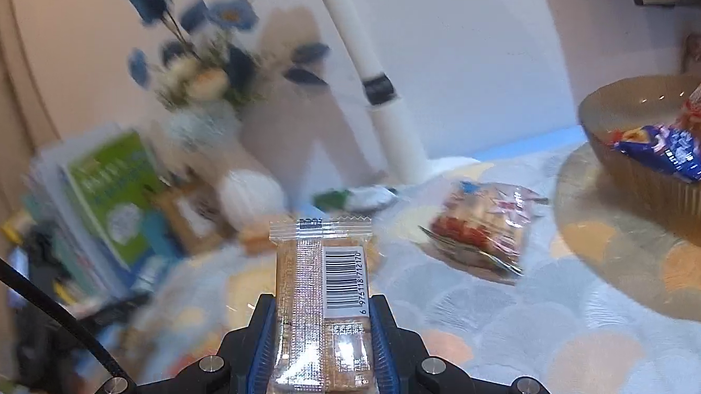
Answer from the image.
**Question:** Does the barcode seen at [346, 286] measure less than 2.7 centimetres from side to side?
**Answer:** yes

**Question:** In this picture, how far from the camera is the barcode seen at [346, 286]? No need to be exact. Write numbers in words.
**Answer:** twelve centimetres

